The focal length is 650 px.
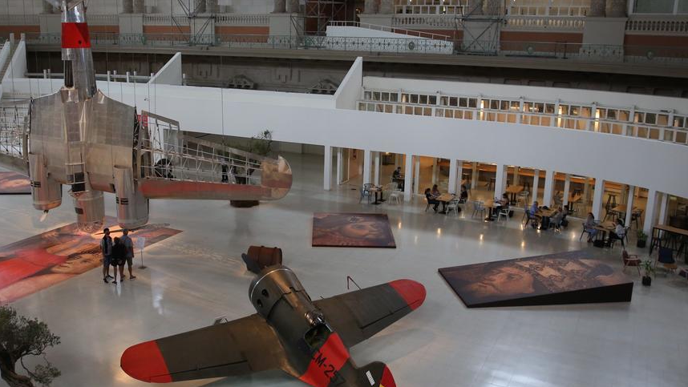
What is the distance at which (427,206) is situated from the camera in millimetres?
19459

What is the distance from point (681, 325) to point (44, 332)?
1085 cm

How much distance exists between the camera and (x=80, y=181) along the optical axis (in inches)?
529

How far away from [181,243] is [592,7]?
1793cm

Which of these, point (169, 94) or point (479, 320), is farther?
point (169, 94)

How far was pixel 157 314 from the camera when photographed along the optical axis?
1181cm

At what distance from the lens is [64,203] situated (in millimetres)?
18665

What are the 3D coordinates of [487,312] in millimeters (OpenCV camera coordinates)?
(2710, 2262, 12526)

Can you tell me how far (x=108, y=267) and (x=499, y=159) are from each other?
1104cm

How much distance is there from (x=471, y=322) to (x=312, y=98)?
11.6 metres

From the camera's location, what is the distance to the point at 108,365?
32.8 feet

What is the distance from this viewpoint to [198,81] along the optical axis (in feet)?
105

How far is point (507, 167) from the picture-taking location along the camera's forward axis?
64.6 ft

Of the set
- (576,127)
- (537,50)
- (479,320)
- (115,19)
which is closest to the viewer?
(479,320)

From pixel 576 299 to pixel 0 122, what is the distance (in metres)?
15.5

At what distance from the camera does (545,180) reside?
742 inches

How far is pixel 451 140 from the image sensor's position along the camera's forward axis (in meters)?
19.2

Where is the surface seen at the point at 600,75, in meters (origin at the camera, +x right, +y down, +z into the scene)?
(9.13, -4.21, 23.85)

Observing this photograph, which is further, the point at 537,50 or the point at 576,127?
the point at 537,50

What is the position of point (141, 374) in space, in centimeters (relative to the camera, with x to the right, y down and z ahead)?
(-276, 247, 869)

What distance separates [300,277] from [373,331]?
11.0 ft

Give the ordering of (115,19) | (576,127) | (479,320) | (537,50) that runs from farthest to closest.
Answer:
(115,19) > (537,50) > (576,127) > (479,320)
